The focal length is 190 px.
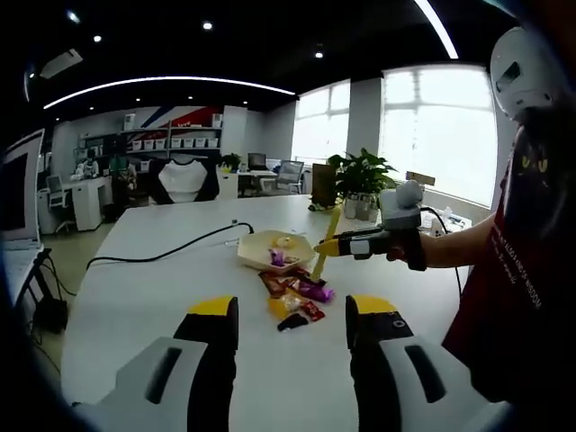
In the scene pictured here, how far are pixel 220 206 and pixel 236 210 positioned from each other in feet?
0.376

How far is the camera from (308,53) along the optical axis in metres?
2.269

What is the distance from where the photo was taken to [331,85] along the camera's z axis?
2.939m

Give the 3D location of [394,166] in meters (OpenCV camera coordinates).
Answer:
(1.393, -0.645, 2.282)

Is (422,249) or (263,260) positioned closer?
(422,249)

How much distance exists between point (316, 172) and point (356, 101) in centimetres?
224.6

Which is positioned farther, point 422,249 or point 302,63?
point 302,63

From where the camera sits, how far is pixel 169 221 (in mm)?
660

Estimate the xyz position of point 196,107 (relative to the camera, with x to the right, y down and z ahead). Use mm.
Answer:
(-2610, -2863, 4022)

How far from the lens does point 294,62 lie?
2595 mm

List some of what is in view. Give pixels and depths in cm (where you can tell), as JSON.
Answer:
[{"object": "black cable", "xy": [170, 252]}, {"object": "shallow beige container", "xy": [256, 255], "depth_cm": 49.7}, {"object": "monitor", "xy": [19, 193]}, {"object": "white table", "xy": [135, 297]}]

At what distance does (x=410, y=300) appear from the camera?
0.332 metres

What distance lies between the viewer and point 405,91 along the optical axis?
6.171 ft

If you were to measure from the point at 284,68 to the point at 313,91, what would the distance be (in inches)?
32.52

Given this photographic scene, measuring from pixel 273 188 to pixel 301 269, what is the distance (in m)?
2.699

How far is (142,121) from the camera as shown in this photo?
10.947ft

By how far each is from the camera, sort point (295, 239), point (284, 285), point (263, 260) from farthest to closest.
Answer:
point (295, 239)
point (263, 260)
point (284, 285)

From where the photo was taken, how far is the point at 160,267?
0.367 m
